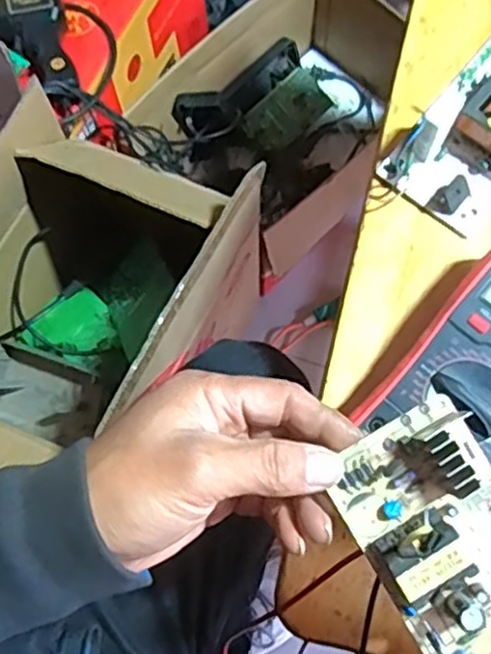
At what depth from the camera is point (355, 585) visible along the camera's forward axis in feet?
1.245

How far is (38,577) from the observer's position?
286 mm

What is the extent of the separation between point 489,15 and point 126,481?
434mm

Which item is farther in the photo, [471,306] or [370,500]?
[471,306]

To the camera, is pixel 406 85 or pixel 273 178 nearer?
pixel 406 85

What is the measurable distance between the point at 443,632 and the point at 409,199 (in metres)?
0.273

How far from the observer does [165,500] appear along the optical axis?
0.279 metres

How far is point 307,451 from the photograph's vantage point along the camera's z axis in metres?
0.302

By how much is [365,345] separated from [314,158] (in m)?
0.662

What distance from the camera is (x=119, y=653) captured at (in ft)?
1.517

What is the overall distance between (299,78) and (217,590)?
2.642 ft

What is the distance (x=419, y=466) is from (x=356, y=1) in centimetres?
94.7

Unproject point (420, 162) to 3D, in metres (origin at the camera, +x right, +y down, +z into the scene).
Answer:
(0.117, -0.110, 0.460)

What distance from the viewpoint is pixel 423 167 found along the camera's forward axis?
46.0 cm

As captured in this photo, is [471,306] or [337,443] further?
[471,306]

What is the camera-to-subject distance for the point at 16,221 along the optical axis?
0.775 metres

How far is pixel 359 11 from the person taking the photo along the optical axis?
1084 mm

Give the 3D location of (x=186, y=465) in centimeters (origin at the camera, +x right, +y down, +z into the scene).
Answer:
(-2.4, 5.7, 28.1)

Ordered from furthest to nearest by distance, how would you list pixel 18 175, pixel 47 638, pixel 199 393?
pixel 18 175, pixel 47 638, pixel 199 393

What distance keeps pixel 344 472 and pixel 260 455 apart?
0.150ft

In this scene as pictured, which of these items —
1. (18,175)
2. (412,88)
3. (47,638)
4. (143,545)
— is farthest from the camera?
(18,175)

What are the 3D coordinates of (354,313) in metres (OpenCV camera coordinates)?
(0.070, -0.008, 0.440)

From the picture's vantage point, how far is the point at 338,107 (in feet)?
3.546
